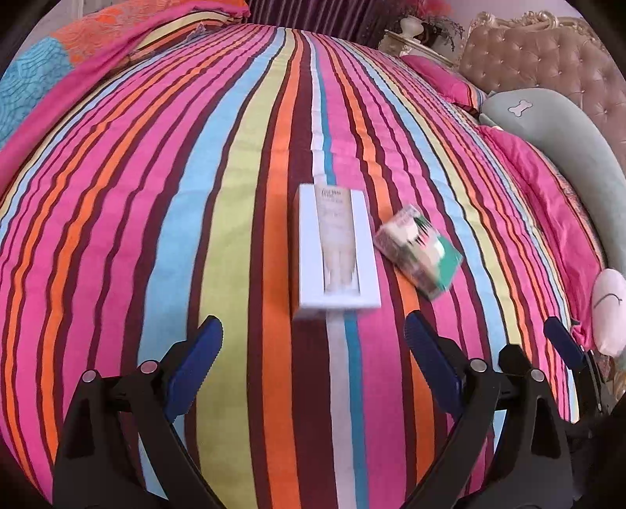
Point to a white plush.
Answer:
(608, 309)

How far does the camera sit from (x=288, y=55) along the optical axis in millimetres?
409

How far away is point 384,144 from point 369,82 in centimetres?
27.9

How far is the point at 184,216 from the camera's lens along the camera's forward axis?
0.155m

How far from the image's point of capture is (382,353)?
0.468ft

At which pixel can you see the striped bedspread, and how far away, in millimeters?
[157, 235], 143 millimeters

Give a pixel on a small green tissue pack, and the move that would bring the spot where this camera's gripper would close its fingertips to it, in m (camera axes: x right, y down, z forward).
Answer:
[421,251], offset (0.079, -0.038, 0.033)

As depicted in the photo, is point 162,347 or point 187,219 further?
point 187,219

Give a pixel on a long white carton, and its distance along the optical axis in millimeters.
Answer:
(337, 251), 135 millimeters

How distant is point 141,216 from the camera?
14.5 centimetres

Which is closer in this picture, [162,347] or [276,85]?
[162,347]

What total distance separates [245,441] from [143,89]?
437 mm

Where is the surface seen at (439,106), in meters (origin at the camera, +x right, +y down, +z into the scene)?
(0.345, -0.404, 0.498)

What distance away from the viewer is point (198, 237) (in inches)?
5.93

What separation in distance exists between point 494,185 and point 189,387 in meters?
0.498

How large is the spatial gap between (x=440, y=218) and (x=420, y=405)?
0.182 m

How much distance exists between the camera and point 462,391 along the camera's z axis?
0.057 m

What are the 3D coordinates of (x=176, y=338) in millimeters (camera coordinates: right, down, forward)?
(-78, 48, 116)

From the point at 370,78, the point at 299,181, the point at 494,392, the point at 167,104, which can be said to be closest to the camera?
the point at 494,392

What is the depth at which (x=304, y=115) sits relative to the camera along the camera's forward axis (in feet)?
0.839

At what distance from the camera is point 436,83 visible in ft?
2.106
